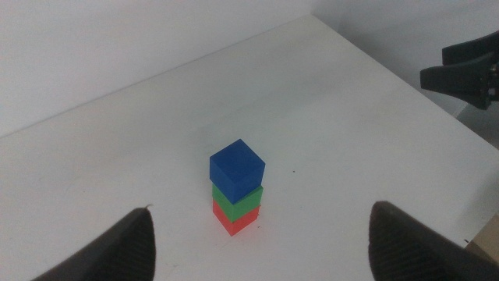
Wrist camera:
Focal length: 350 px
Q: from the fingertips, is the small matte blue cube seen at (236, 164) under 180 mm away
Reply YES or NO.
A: NO
